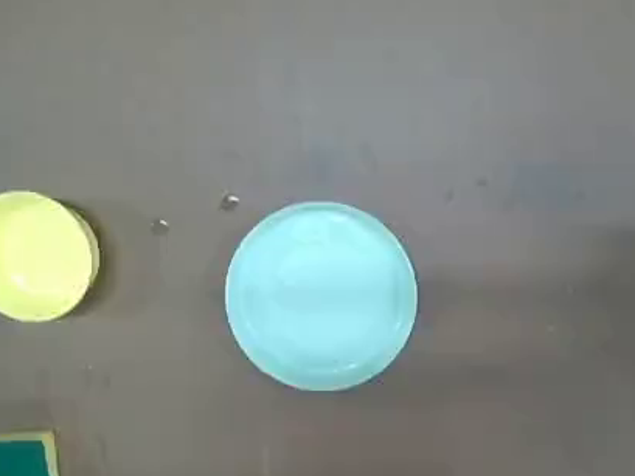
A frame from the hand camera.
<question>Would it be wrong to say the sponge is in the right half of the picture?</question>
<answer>yes</answer>
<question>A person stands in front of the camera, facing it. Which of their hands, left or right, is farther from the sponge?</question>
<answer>left</answer>
